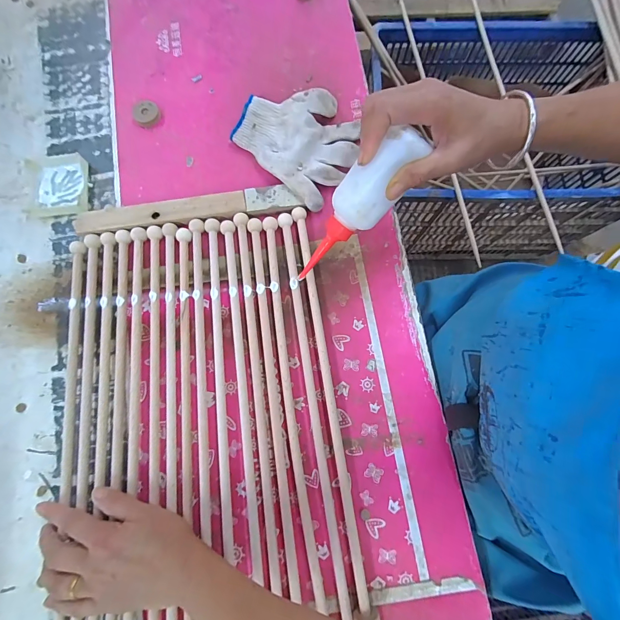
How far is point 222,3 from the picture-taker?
0.48 m

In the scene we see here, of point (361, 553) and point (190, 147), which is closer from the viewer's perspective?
point (361, 553)

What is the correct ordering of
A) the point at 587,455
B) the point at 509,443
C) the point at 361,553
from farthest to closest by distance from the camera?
the point at 361,553 → the point at 509,443 → the point at 587,455

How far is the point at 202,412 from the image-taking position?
1.214 feet

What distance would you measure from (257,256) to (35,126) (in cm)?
36.5

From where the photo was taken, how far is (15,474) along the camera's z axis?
0.36m

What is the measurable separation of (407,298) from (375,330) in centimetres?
5.7

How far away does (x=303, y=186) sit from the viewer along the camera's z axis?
0.40 metres

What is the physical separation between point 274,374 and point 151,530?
0.19 m

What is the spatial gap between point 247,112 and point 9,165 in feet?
1.08

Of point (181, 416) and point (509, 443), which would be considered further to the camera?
point (181, 416)

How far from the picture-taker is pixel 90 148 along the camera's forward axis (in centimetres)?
44.2

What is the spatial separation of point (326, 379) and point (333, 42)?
1.527 ft

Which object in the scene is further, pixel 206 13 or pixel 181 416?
pixel 206 13

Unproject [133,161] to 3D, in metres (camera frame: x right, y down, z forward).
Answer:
(-0.238, -0.199, 0.434)

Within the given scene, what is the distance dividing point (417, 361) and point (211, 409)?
0.24 metres

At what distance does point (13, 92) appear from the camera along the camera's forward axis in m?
0.46

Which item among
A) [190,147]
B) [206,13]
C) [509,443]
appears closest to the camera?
[509,443]

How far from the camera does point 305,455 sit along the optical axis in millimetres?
359

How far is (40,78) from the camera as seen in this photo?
18.10 inches

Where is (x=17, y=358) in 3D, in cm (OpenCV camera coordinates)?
(-34.8, 5.8, 38.4)

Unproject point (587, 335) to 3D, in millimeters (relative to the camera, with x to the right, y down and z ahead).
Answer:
(170, 16, 198)

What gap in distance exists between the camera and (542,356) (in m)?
0.22
